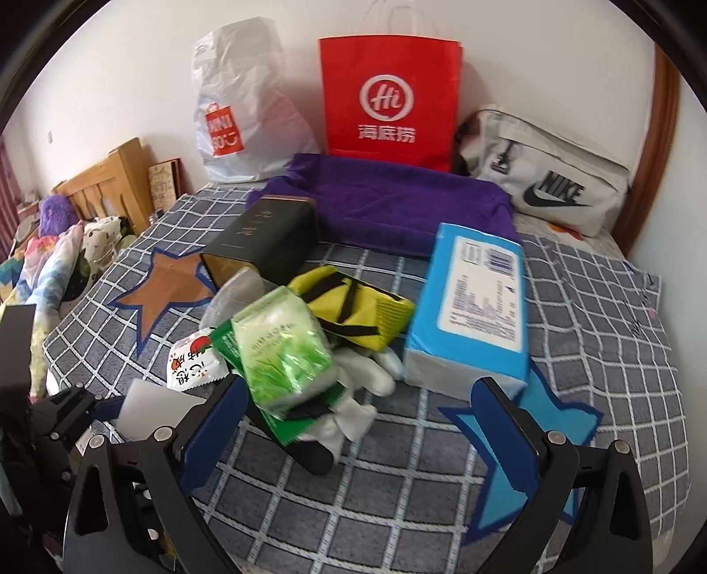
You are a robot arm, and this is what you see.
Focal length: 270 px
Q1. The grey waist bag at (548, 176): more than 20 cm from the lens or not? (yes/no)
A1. yes

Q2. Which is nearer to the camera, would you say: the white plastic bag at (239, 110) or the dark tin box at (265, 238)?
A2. dark tin box

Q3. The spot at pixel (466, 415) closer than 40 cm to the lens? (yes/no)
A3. yes

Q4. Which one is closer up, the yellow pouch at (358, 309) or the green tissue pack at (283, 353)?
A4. green tissue pack

